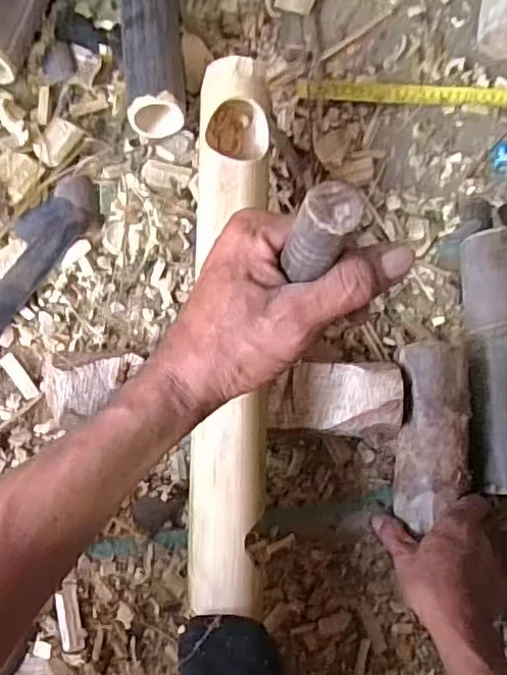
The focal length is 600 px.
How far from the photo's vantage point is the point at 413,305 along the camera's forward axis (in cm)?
66.9

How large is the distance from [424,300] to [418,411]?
0.144m

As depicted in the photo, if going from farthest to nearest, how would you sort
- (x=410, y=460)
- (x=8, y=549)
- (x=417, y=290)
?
(x=417, y=290), (x=410, y=460), (x=8, y=549)

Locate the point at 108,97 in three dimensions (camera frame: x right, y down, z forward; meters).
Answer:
(-0.154, -0.241, 0.665)

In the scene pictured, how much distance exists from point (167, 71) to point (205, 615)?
0.492 m

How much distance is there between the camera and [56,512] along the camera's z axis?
10.32 inches

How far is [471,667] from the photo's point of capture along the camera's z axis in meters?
0.429

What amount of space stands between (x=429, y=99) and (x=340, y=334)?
289 mm

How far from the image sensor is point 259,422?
1.705 feet

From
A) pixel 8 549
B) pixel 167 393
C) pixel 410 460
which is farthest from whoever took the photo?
pixel 410 460

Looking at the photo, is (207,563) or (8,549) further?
(207,563)

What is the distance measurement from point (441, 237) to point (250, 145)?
0.232 m

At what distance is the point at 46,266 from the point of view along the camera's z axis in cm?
59.8

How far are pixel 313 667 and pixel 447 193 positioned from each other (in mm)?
517

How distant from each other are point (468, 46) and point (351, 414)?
17.57 inches

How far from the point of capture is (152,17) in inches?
24.49

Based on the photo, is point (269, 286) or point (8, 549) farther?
point (269, 286)

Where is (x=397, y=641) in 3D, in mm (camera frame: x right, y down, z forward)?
(143, 306, 577)

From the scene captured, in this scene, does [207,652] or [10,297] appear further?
[10,297]

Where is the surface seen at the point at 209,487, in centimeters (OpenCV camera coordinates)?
(-3.8, 12.8, 48.9)

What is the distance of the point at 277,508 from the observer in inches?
23.22

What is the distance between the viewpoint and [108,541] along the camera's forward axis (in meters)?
0.545

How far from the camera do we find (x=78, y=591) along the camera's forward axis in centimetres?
52.7
